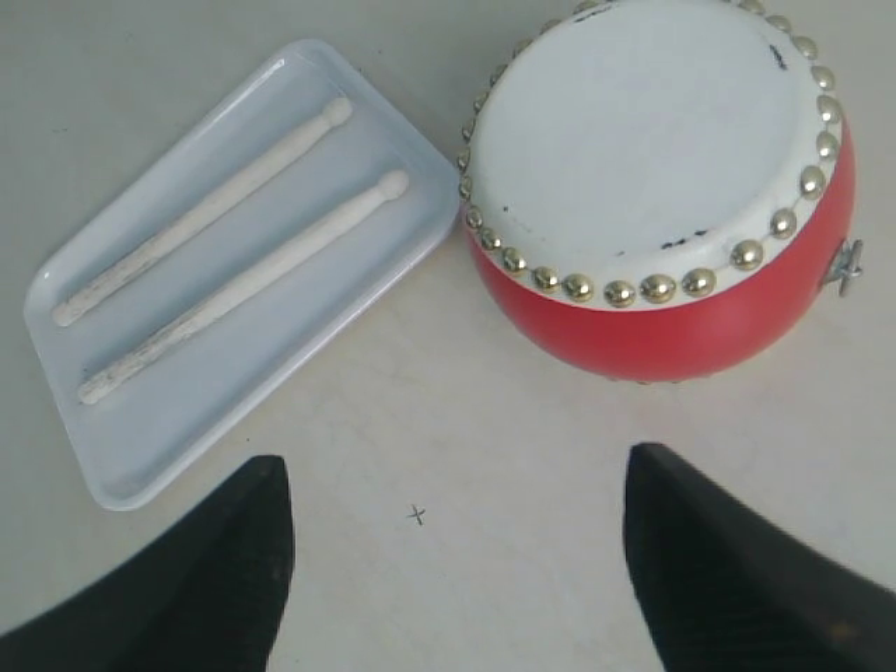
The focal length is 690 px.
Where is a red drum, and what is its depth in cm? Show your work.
Position in the image: (658, 189)
Opposite edges: (467, 204), (855, 174)
Size in pixels = √((855 - 467)² + (204 - 174)²) = 389 px
Physical size ≈ 12.3 cm
Depth = focal length × physical size / size in pixels = 690 × 12.3 / 389 = 21.8 cm
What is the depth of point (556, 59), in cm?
24.0
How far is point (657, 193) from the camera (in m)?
0.208
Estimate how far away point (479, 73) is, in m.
0.386
